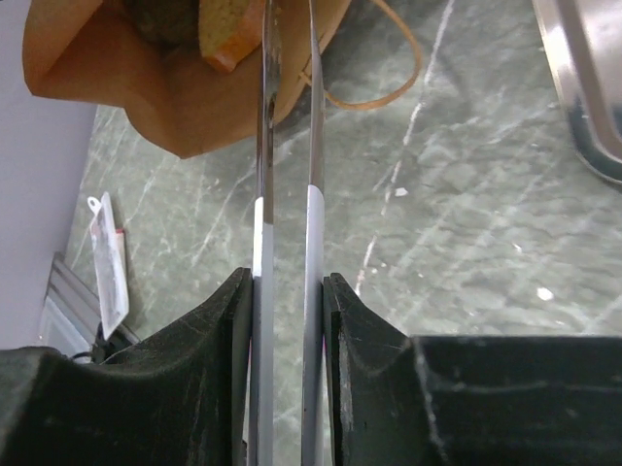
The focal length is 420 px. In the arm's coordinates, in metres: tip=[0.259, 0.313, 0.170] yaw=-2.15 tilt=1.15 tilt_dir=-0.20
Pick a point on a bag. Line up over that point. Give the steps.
Bag: pixel (89, 60)
Where the gripper would land: (456, 287)
Offset right in the image ~ -0.209 m
Offset up in the image ~ 0.167 m
Image right, in the arm's axes = (cos(yaw), sin(yaw)) = (cos(-2.15), sin(-2.15)) = (-0.547, -0.837)
Image up, in the arm's axes = (-sin(yaw), cos(yaw)) = (0.837, -0.547)
Move = offset right * image right + offset up * image up = -0.209 * (-0.547, -0.837) + 0.167 * (0.837, -0.547) = (0.254, 0.084) m
New position = tip + move = (0.259, 0.313) + (0.254, 0.084) = (0.513, 0.397) m
Length of the move = sqrt(0.254**2 + 0.084**2) = 0.268 m
Lined up before moving (within 0.02 m)? 0.268 >= 0.02, so no
